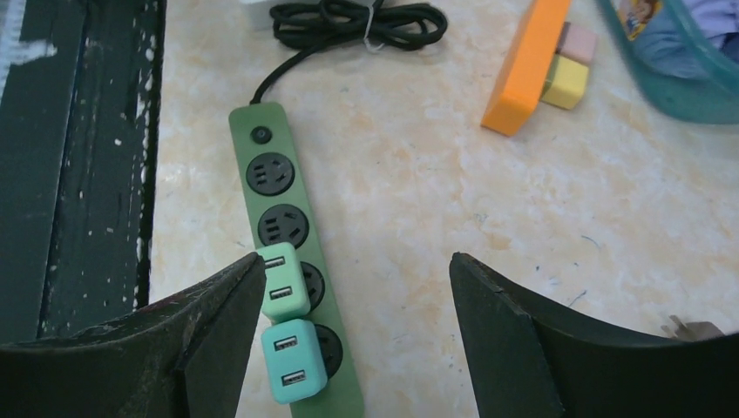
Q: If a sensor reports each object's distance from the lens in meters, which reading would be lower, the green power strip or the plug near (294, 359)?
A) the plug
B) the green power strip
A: A
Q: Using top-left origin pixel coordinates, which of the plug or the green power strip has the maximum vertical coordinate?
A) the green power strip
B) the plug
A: B
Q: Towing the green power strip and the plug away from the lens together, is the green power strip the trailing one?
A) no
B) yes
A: A
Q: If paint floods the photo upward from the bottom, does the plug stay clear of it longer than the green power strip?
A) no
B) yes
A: A
